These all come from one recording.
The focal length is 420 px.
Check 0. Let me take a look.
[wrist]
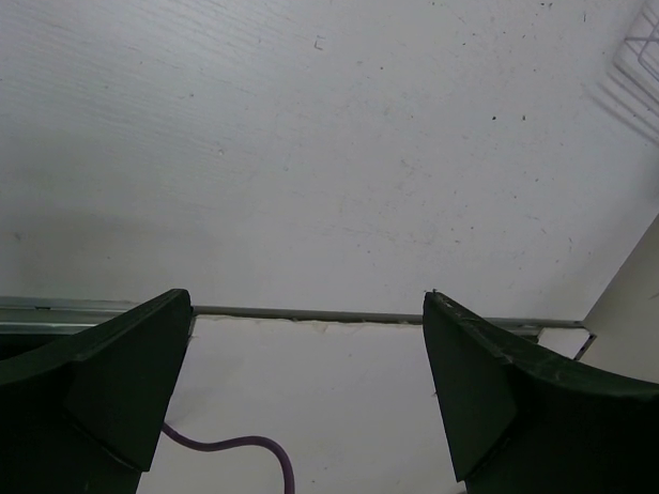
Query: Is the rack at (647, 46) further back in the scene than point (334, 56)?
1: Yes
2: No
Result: 1
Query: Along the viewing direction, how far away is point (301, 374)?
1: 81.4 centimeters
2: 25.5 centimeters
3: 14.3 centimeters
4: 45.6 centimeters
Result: 4
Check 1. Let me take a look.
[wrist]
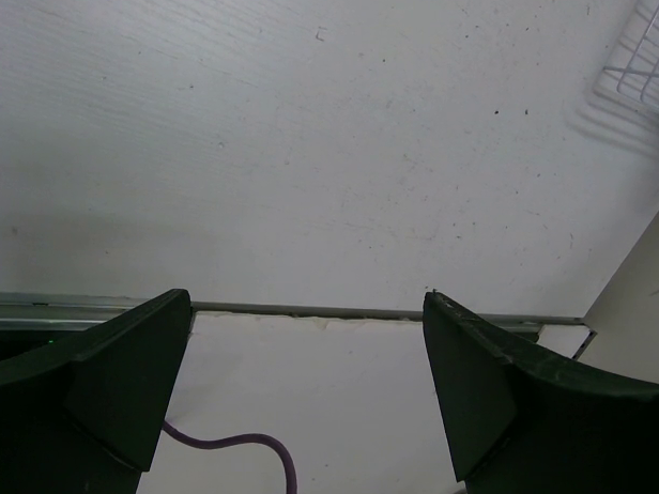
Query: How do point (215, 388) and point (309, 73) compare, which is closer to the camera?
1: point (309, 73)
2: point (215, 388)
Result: 1
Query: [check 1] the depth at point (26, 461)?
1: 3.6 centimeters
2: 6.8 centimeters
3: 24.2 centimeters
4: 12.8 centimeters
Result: 2
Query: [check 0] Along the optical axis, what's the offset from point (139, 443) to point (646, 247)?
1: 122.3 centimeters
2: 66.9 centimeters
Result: 2
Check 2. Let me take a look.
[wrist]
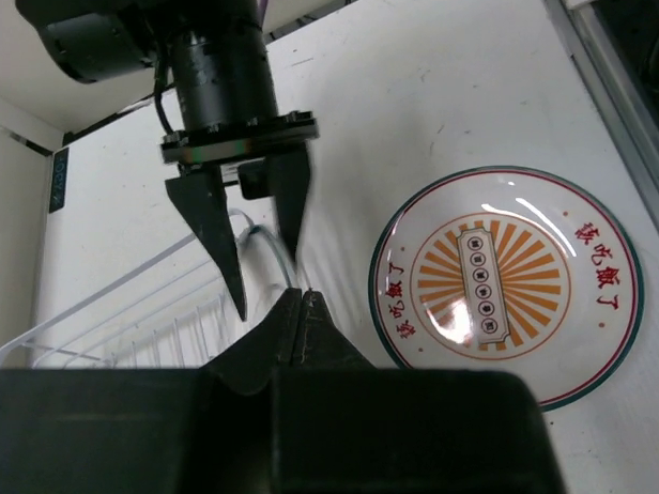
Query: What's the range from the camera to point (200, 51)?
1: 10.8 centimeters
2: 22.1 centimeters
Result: 2
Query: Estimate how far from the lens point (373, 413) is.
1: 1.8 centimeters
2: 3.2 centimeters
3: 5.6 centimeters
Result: 2
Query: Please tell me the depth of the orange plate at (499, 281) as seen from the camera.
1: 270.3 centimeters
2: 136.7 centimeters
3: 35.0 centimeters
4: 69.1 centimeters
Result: 3
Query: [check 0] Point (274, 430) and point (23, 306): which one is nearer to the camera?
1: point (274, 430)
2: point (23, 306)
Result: 2
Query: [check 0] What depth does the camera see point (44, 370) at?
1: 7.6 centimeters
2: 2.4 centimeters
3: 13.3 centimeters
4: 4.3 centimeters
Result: 1
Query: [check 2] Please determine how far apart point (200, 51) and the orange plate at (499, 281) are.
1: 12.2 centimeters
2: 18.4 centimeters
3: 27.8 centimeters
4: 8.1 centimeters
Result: 3
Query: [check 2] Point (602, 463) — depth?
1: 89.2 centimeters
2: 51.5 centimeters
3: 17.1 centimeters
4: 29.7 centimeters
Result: 4
